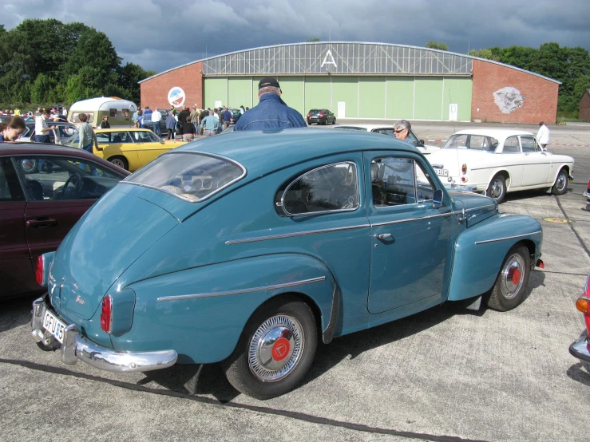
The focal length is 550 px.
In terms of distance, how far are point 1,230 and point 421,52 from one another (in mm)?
53685

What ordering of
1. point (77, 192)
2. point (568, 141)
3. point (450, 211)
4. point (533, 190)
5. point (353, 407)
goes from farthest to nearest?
point (568, 141)
point (533, 190)
point (77, 192)
point (450, 211)
point (353, 407)

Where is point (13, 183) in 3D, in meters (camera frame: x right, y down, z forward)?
(-2.62, -0.35, 5.12)

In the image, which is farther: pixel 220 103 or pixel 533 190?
pixel 220 103

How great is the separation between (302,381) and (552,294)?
3.58m

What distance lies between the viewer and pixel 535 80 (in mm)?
51969

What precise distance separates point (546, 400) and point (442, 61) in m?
54.0

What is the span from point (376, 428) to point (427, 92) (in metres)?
54.7

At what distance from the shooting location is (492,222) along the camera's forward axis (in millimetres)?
5266

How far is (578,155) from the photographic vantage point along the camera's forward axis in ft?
81.5

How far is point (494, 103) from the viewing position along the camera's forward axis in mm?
53281

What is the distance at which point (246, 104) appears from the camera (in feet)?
190

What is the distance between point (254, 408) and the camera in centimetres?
362

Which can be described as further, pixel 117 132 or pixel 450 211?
pixel 117 132

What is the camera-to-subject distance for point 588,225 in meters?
10.2

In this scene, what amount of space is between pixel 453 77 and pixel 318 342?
5377cm

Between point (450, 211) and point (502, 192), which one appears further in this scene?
point (502, 192)

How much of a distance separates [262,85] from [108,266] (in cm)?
387

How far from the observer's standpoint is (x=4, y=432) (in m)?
3.25

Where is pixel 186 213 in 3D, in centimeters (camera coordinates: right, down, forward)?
(-67, -5, 340)

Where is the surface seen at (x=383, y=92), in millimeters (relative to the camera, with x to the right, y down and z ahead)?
(9006, -13022, 55938)

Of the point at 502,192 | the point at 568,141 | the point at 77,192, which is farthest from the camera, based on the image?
the point at 568,141

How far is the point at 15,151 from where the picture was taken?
17.2ft
